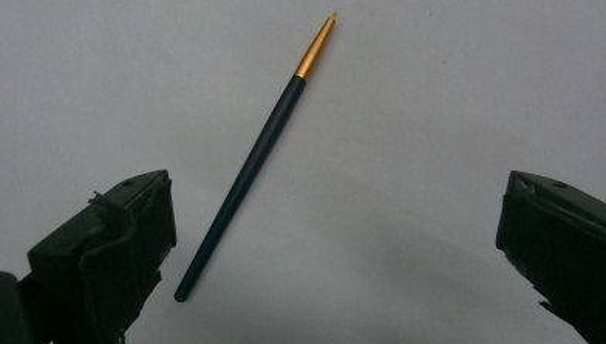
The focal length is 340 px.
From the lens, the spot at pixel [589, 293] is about 6.6 cm away.
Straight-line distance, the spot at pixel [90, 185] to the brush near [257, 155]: 8.3 cm.
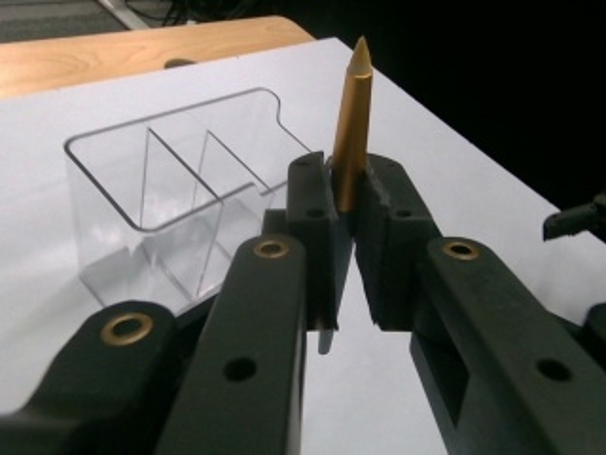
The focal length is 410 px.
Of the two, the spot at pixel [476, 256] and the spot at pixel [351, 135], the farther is the spot at pixel [351, 135].
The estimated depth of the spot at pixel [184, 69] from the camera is 42.6 cm.
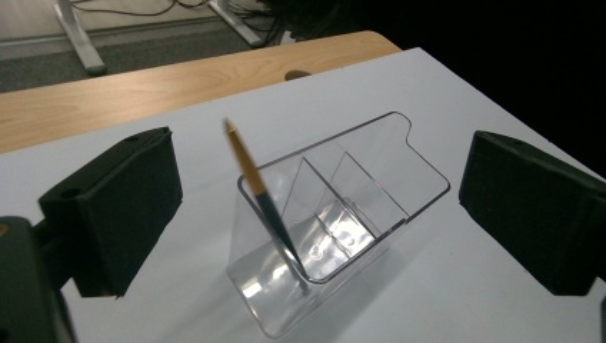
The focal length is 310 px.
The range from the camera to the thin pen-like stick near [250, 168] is 14.3 cm.
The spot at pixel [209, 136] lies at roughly 29.3 cm from the camera.
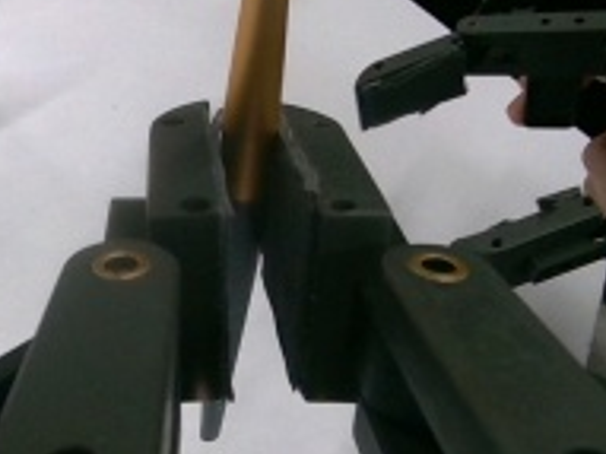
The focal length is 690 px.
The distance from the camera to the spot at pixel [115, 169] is 27.1 cm.
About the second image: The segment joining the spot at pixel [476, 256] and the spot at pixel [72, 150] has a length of 17.7 cm.
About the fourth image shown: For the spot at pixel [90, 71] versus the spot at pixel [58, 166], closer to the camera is the spot at pixel [58, 166].
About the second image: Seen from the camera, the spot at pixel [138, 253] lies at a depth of 17.4 cm.
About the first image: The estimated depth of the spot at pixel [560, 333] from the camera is 12.4 cm.
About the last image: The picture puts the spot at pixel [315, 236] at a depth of 8.7 cm.
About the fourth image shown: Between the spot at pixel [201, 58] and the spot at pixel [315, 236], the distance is 27.9 cm.
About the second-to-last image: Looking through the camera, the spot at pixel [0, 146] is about 25.5 cm away.
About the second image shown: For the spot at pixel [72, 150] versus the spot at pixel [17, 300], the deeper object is the spot at pixel [17, 300].
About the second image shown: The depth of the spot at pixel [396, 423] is 25.5 cm.
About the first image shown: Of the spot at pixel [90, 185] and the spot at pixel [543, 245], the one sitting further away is the spot at pixel [90, 185].
